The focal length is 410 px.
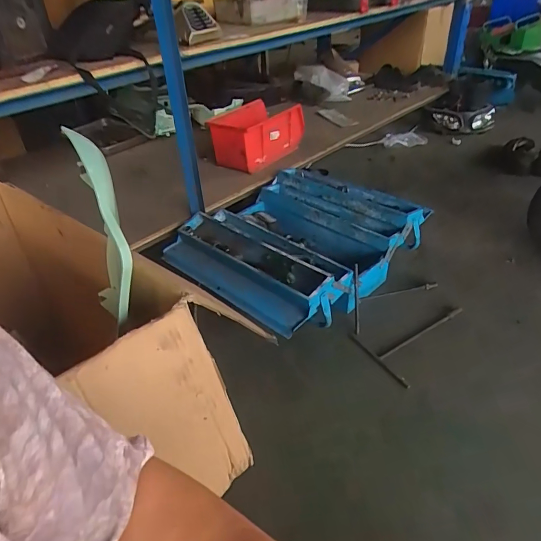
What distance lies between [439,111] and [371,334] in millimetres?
1497

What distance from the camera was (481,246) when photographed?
4.095 ft

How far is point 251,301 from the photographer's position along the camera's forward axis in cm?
101.0

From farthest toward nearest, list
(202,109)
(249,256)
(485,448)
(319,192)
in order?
1. (202,109)
2. (319,192)
3. (249,256)
4. (485,448)

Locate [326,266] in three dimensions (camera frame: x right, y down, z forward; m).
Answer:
(0.142, -0.010, 1.053)

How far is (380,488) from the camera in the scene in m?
0.76

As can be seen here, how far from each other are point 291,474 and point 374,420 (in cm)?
19.0

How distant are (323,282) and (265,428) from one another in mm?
337

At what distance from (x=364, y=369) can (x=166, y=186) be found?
2.919ft

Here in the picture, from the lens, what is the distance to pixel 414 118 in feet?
6.64

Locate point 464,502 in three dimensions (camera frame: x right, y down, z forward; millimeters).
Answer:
(342, 409, 726)

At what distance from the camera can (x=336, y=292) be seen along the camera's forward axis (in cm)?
100.4

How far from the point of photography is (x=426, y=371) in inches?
37.15

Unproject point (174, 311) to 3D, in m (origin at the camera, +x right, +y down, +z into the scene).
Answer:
(-0.108, 0.047, 0.465)

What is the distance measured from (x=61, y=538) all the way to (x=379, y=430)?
659 mm

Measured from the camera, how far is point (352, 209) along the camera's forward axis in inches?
48.98

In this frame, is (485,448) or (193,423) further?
(485,448)

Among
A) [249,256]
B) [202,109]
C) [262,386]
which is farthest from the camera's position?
[202,109]

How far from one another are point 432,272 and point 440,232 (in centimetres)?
20.4

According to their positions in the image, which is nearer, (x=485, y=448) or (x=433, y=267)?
(x=485, y=448)

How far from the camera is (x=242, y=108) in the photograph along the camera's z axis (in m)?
1.52

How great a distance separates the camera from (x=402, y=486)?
2.475 ft

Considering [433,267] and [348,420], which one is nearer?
[348,420]
